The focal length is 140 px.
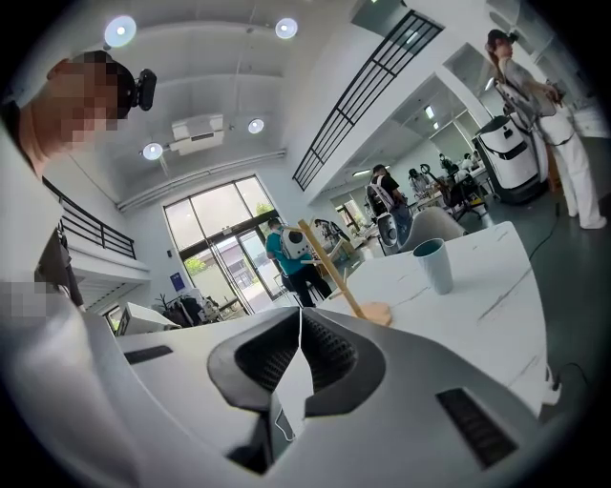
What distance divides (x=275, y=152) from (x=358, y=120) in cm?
324.0

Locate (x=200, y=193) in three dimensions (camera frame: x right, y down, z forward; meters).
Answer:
(-3.366, -1.521, 4.020)

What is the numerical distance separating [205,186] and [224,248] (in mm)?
2157

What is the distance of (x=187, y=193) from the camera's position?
3.715 m

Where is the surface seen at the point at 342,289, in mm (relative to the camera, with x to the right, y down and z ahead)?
(103, 128, 359)

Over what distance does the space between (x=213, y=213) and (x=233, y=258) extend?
1599 millimetres

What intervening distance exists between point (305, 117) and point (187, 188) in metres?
4.213

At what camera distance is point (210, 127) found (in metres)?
2.822

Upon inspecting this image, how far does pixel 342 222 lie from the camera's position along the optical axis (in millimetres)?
5562

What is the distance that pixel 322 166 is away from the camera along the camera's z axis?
4.149 m

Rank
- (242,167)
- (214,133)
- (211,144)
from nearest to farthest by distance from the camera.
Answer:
(214,133), (211,144), (242,167)

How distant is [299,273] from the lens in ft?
6.716

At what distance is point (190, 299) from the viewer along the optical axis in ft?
9.598

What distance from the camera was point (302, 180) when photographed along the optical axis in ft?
16.928

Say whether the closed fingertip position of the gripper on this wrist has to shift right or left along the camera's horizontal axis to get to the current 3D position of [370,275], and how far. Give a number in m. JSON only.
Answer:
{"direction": "right", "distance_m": 0.318}

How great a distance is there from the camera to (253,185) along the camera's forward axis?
4.902 meters

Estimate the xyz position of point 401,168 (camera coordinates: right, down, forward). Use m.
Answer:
(3.576, -2.625, 4.319)

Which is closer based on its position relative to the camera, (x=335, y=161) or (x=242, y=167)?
(x=335, y=161)

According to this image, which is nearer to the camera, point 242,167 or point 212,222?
point 212,222

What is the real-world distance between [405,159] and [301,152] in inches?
146.25

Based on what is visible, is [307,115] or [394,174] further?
[394,174]

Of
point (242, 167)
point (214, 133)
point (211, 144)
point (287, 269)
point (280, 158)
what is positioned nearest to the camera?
point (287, 269)

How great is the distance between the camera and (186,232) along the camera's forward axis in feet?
11.799

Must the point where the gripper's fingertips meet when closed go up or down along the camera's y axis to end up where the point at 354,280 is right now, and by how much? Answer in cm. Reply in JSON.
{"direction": "down", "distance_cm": 14.7}

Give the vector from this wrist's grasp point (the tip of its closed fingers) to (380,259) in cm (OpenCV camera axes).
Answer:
(41.6, 5.0, 59.8)

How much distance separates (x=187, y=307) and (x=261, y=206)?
3763 millimetres

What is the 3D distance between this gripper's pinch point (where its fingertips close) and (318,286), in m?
2.141
